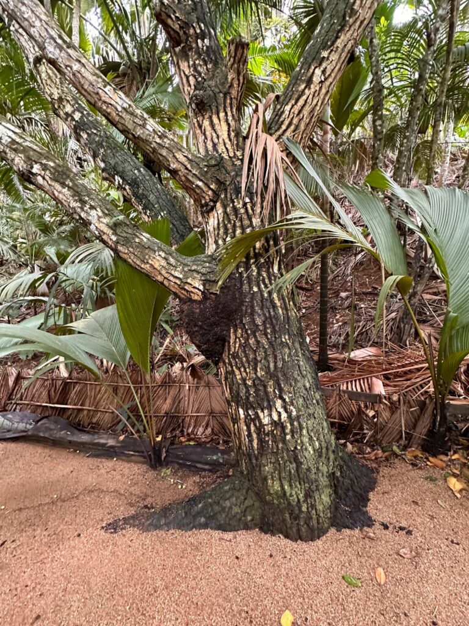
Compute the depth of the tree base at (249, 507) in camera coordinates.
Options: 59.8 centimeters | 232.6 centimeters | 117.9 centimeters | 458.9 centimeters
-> 232.6 centimeters
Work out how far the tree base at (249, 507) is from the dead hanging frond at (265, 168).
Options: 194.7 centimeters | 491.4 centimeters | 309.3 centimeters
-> 194.7 centimeters
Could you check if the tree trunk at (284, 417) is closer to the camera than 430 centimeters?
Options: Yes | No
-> Yes
